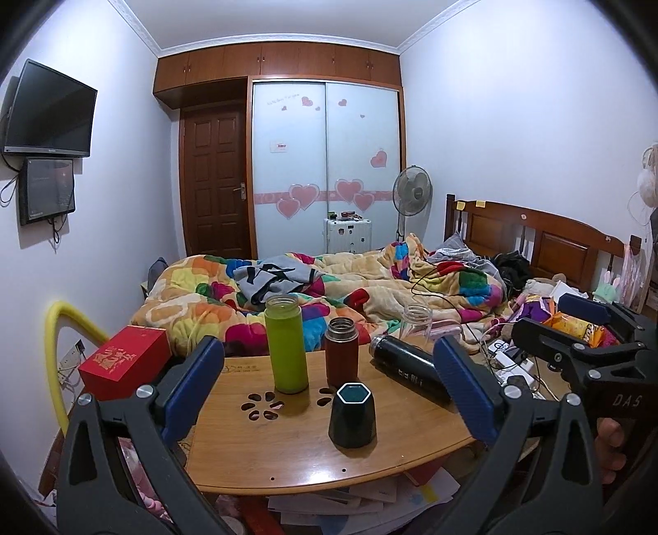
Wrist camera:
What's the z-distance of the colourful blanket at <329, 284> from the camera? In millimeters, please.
Its depth is about 1049 millimeters.

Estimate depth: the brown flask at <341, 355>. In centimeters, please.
I'd say 42.3 centimeters.

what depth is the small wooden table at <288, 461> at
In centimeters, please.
The depth is 28.0 centimeters.

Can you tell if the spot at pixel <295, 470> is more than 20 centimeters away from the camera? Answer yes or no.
Yes.

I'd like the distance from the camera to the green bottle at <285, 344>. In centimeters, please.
Somewhere near 39.7 centimeters.

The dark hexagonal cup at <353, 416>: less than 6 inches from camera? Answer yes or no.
No.

